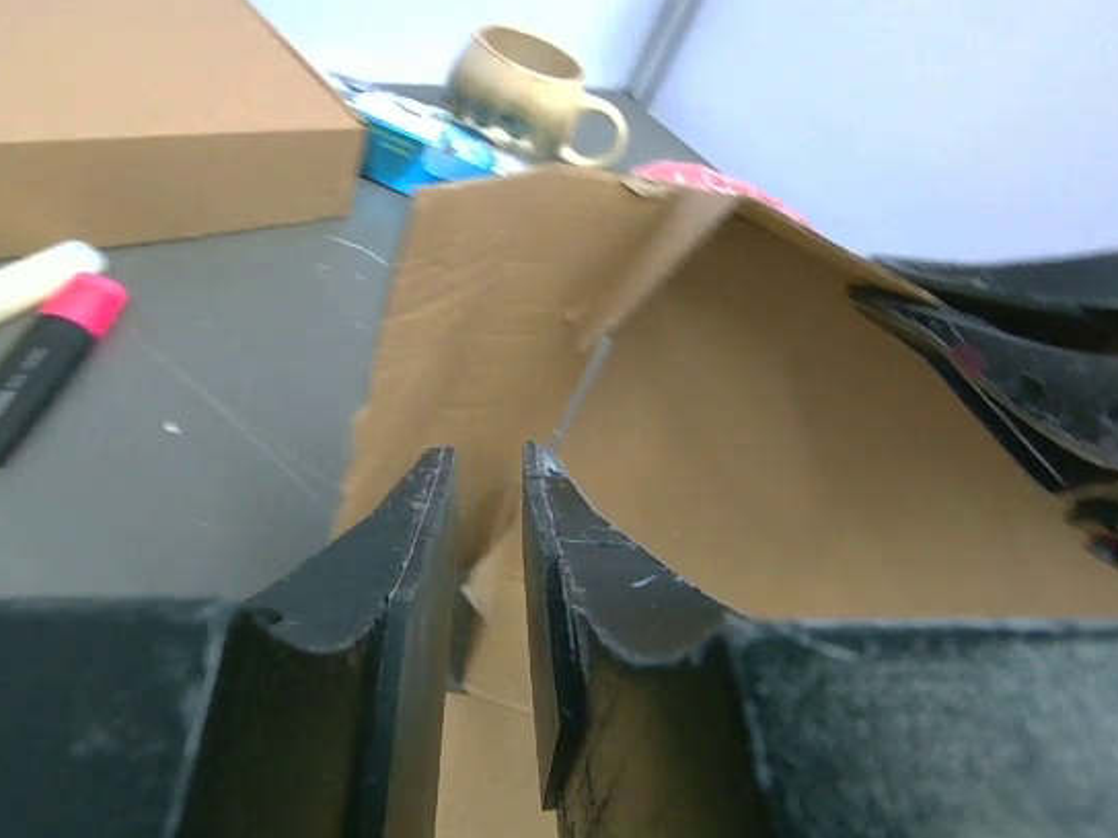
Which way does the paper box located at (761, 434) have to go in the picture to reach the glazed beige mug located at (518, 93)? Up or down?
Up.
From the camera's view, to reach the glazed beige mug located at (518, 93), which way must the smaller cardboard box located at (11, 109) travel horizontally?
Right.
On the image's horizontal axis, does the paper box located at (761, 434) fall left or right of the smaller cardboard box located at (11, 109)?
Right.
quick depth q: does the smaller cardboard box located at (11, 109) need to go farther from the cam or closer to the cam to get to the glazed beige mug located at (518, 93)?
Farther.
